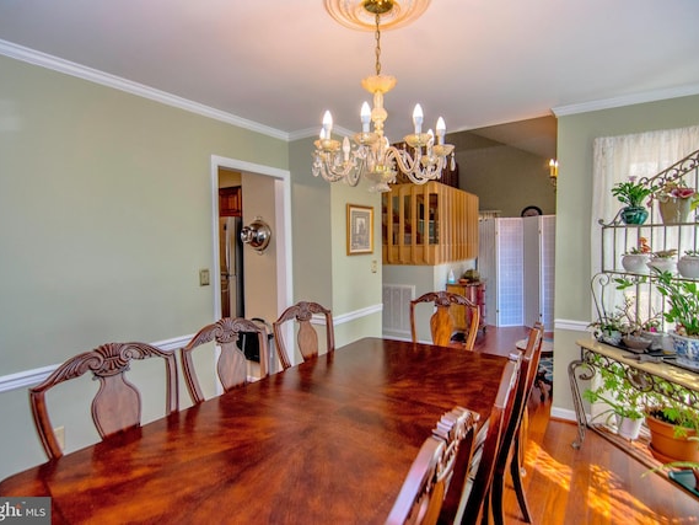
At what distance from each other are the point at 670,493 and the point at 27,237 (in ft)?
12.1

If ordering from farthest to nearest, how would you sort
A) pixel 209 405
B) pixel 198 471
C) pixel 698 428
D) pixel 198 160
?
pixel 198 160 > pixel 698 428 > pixel 209 405 > pixel 198 471

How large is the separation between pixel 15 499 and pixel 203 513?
510 mm

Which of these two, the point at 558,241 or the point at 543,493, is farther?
the point at 558,241

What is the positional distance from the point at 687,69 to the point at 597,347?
1740 mm

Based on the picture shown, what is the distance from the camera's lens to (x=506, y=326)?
6.70 metres

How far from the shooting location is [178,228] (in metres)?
2.77

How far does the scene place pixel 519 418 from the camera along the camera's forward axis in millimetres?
1687

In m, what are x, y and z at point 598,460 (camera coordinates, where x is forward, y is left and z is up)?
(2.49, -1.59, -1.26)

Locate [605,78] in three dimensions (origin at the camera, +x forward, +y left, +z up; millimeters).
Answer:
(2404, -1575, 1135)

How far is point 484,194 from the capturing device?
8177mm

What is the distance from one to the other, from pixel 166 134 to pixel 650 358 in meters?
3.29

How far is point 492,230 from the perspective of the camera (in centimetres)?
688

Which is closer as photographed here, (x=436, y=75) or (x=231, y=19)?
(x=231, y=19)

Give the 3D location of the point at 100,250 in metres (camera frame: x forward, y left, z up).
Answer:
(2.35, 1.46, 0.07)

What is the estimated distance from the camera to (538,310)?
649 cm

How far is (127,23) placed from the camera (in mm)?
1796

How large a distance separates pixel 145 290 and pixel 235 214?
2.27 m

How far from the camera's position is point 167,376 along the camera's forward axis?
1.61 m

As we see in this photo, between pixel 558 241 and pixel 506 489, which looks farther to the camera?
pixel 558 241

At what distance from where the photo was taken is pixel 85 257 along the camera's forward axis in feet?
7.52

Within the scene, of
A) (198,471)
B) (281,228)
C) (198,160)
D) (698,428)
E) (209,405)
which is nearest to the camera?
(198,471)

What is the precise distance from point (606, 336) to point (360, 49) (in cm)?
230
